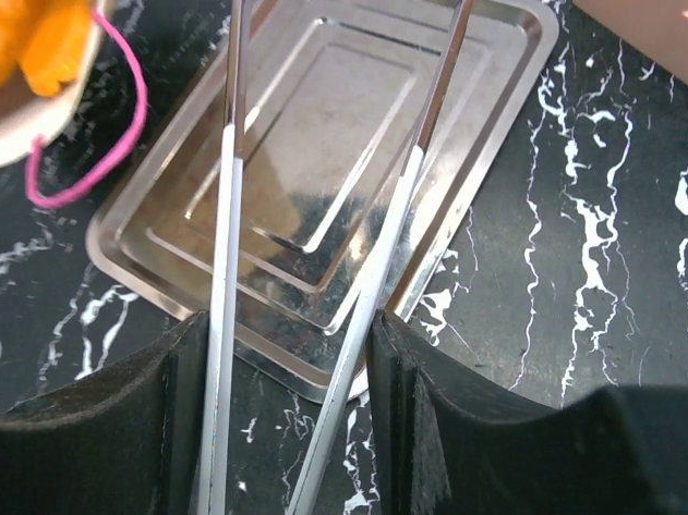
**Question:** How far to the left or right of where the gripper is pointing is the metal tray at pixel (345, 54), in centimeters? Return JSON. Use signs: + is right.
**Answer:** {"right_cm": 3.7}

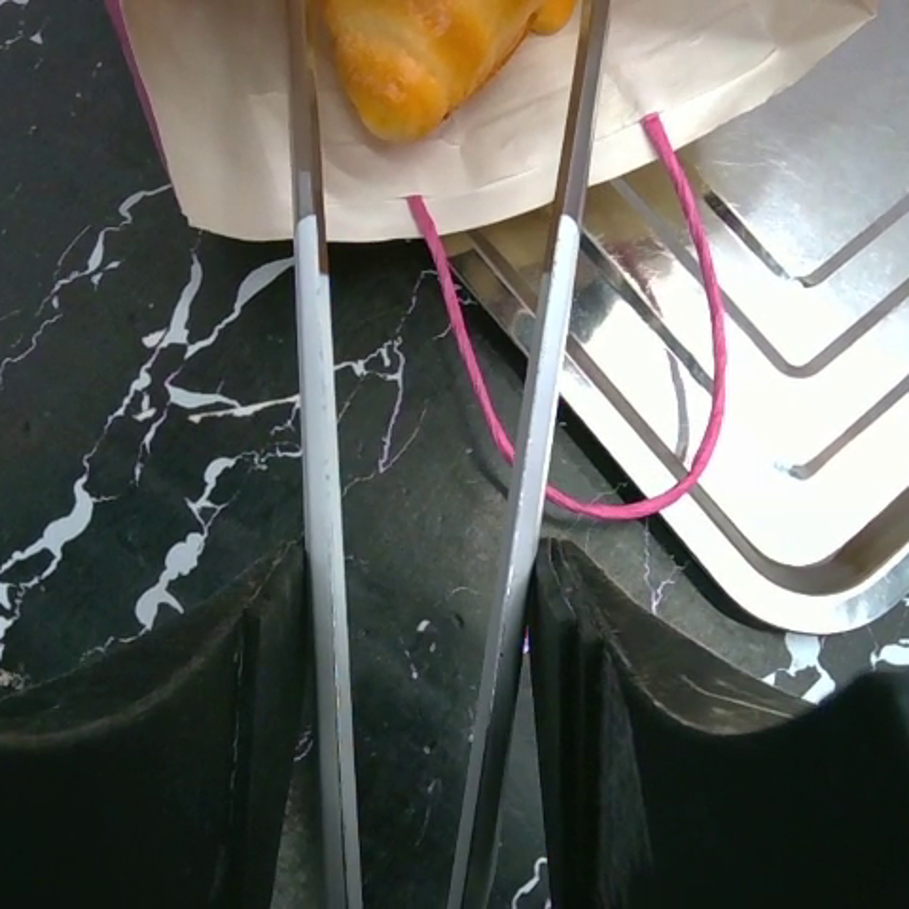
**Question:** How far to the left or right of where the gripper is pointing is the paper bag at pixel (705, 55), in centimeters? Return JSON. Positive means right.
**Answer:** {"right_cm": 7.5}

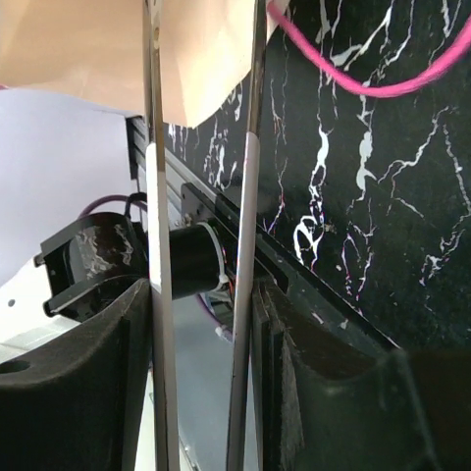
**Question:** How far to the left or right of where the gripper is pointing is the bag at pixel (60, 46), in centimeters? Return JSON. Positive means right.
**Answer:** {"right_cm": -7.0}

